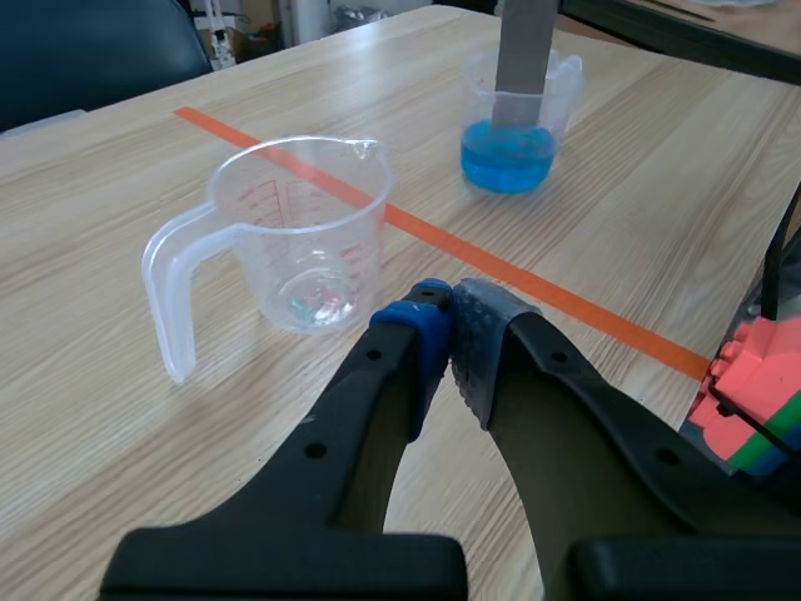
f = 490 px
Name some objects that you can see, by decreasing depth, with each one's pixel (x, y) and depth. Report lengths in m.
dark blue chair: [59, 56]; 0.586 m
measuring cup with blue liquid: [511, 142]; 0.367 m
clear plastic measuring cup: [302, 217]; 0.308 m
orange tape strip: [670, 353]; 0.284 m
red plastic block: [759, 369]; 0.236 m

